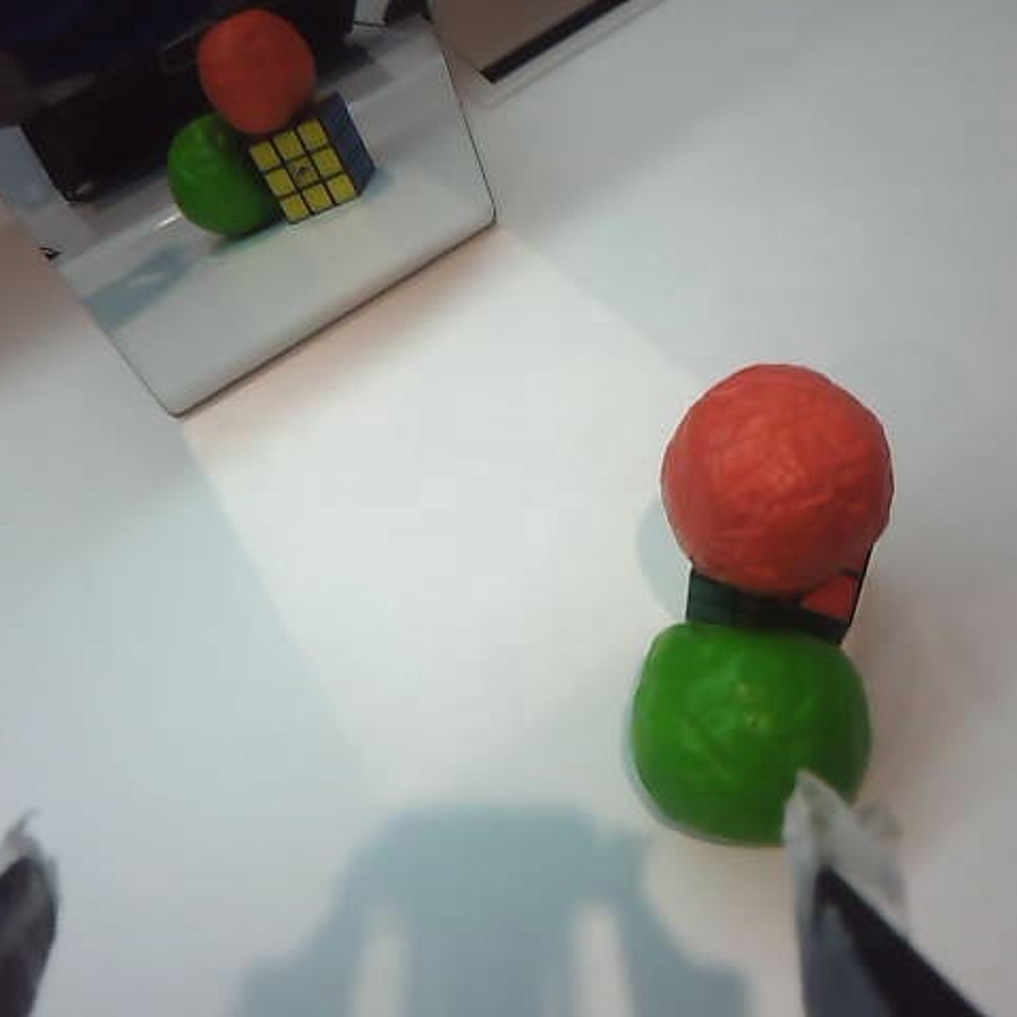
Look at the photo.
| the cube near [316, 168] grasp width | 5 centimetres |
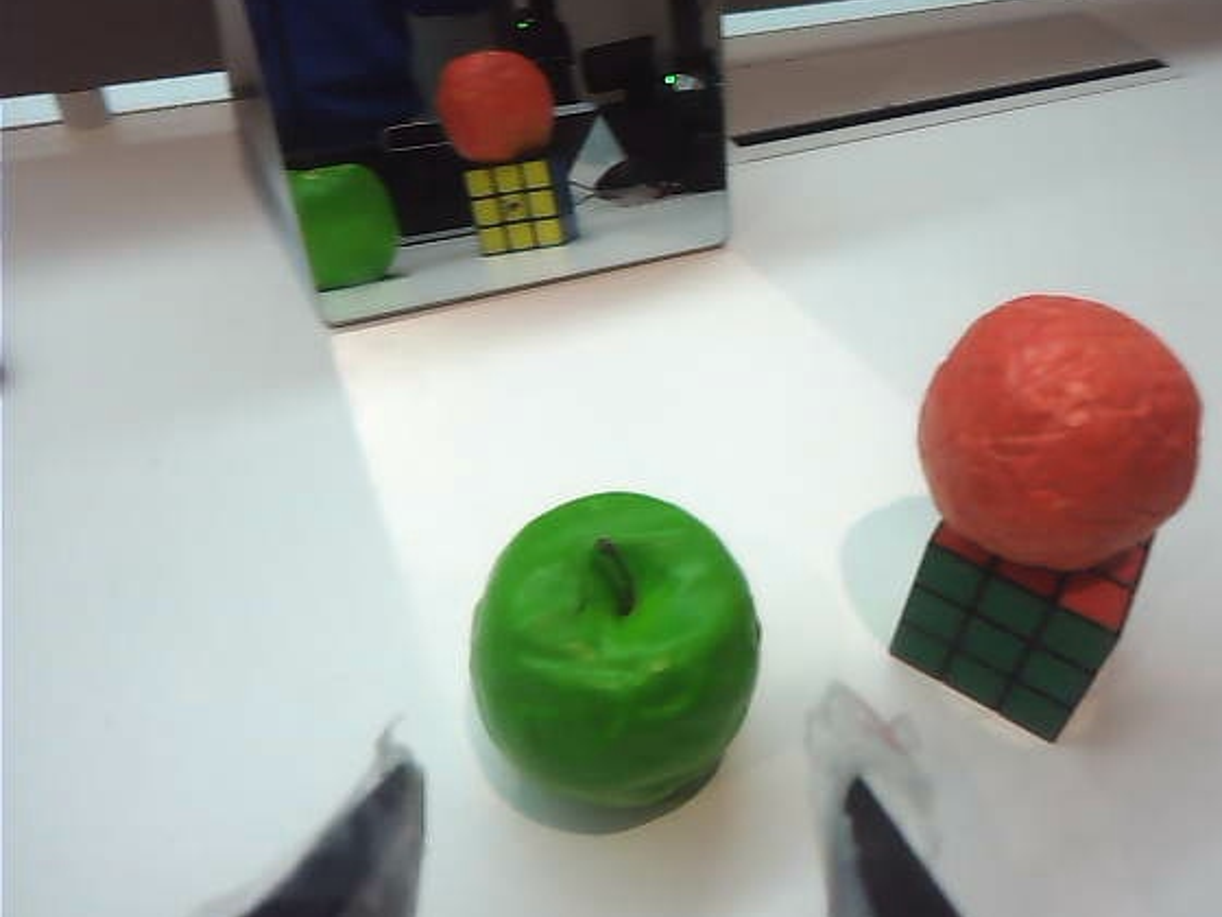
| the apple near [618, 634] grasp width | 7 centimetres |
